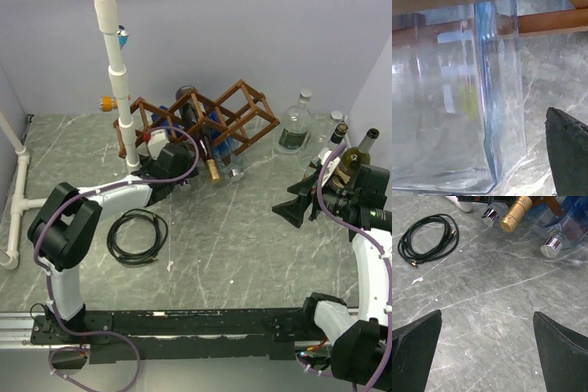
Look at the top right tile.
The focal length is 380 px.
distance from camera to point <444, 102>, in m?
0.138 metres
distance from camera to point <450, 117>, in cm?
13.9 centimetres
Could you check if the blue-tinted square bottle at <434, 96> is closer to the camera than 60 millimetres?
No
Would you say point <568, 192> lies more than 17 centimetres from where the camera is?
No
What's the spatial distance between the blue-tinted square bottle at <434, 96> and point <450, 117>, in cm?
1.0 centimetres
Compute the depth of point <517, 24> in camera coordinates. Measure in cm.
18.4 centimetres
